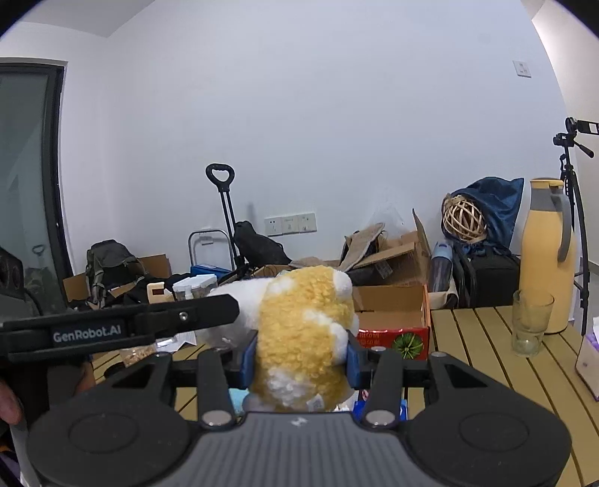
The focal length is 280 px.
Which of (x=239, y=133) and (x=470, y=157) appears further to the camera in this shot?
(x=239, y=133)

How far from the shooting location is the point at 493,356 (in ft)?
1.306

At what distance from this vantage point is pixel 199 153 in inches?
53.77

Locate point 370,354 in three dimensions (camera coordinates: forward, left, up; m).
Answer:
(0.103, -0.027, -0.033)

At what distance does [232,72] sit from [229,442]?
1611 mm

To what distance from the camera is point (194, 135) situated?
4.407 feet

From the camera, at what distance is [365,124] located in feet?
3.547

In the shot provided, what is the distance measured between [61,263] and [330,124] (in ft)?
6.245

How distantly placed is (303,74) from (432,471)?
1432mm

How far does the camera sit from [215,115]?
1278 mm

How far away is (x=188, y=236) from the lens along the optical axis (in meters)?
1.523

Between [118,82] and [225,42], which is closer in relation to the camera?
[225,42]

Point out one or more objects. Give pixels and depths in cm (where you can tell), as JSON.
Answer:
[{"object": "glass", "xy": [531, 321]}, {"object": "red box", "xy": [393, 331], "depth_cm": 44.9}]

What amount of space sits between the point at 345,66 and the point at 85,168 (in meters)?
1.836

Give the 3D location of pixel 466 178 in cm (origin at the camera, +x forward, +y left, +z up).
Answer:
(99.8, -71.0, 39.2)

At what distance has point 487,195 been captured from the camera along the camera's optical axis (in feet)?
2.773

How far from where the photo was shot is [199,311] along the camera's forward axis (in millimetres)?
131
